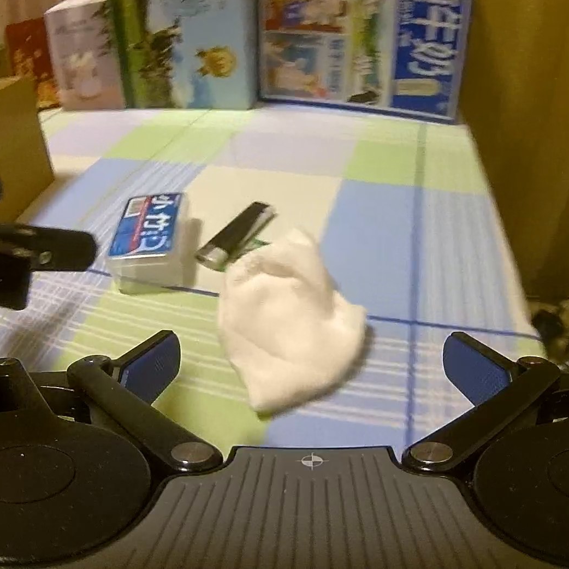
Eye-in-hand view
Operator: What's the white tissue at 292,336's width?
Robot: about 3.0 inches
